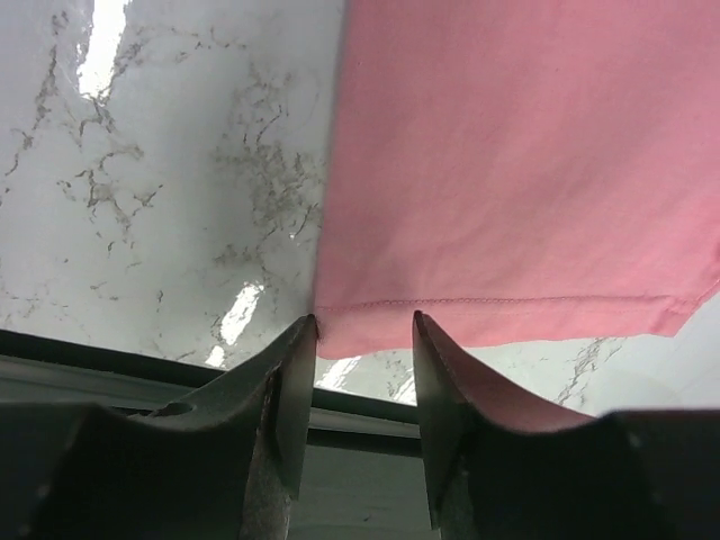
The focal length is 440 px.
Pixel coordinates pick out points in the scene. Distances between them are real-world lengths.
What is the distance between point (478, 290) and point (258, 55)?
107mm

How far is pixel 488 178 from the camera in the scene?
0.13 metres

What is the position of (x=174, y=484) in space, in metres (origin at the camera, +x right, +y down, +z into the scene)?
(-0.021, 0.024, 0.049)

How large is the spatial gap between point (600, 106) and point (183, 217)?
122 mm

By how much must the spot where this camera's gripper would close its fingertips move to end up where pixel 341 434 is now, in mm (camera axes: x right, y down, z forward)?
(-10, 57, 56)

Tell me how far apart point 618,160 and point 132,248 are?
149mm

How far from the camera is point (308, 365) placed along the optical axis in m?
0.13

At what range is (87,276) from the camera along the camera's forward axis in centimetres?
12.4

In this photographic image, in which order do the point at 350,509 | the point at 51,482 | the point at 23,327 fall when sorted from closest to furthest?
the point at 51,482 → the point at 23,327 → the point at 350,509

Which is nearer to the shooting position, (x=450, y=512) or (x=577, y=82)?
(x=450, y=512)

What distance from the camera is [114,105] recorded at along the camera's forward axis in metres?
0.10

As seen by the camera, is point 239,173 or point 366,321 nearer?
point 239,173

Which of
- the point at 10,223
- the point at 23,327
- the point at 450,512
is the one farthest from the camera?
the point at 23,327

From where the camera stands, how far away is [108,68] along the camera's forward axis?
9.4cm

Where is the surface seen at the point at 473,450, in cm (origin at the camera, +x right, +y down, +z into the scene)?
(1.6, 2.6, 6.4)

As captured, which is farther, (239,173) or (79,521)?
(239,173)

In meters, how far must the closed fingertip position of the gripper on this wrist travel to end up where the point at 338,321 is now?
0.009

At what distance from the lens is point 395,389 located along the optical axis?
0.19 metres

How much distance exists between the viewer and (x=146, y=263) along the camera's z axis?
0.413ft

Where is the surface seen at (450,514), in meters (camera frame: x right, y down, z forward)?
(0.016, 0.046, 0.082)

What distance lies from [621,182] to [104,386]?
0.628 feet

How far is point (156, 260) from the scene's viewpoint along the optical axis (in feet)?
0.41

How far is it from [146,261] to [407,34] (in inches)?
3.64

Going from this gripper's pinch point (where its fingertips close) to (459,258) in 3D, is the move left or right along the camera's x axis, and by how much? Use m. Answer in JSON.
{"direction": "right", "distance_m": 0.033}

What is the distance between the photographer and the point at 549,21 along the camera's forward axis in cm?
10.8

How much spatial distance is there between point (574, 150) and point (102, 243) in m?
0.14

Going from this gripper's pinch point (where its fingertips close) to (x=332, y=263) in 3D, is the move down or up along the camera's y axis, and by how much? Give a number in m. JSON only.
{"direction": "up", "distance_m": 0.021}
